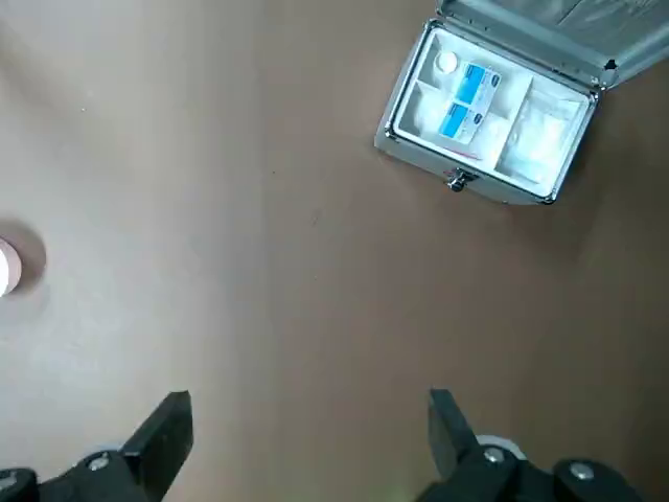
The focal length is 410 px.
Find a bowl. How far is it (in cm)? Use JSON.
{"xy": [8, 268], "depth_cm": 59.4}
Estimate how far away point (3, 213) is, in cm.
62.0
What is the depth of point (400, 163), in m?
0.644
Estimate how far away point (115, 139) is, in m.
0.618
